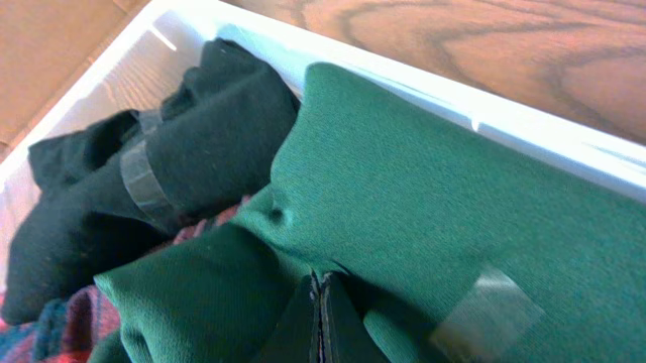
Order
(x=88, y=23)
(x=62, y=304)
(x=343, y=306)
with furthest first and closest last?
(x=88, y=23) > (x=62, y=304) > (x=343, y=306)

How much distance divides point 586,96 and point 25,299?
317 millimetres

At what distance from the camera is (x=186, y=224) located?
0.501 ft

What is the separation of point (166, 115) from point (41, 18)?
0.691 metres

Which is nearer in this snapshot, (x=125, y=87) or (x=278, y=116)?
(x=278, y=116)

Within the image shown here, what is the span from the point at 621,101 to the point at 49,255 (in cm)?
30.9

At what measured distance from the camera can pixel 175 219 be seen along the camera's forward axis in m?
0.151

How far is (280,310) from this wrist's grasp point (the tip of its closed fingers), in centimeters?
1.8

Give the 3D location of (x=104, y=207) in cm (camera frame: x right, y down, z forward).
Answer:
(-10.0, 1.3, 15.0)

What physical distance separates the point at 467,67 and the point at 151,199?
23.1 cm

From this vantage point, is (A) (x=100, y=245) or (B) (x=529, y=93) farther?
(B) (x=529, y=93)

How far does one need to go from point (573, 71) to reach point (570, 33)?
1.26 inches

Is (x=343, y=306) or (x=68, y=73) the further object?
(x=68, y=73)

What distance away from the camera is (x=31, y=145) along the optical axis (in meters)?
0.207

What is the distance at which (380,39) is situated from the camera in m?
0.302

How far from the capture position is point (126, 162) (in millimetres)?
154

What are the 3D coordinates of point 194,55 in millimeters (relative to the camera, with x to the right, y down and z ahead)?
(-90, -89, 233)

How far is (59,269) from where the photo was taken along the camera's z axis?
0.484ft

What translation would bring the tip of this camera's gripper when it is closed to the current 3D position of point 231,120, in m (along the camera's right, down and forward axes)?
(-0.040, -0.062, 0.054)

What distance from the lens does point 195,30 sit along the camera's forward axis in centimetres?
22.0

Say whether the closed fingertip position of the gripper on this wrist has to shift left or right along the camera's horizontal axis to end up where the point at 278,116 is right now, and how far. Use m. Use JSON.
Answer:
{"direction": "left", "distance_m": 0.019}

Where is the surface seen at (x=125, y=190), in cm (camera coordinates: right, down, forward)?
(-9.0, 0.5, 15.0)

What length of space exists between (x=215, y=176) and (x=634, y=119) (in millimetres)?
226

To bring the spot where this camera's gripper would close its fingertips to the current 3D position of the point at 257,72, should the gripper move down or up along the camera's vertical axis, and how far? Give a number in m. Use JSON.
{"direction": "up", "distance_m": 0.086}

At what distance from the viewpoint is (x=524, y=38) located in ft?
0.763

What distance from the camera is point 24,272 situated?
0.487ft

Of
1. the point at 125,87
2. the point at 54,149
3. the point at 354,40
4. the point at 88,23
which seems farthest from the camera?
the point at 88,23
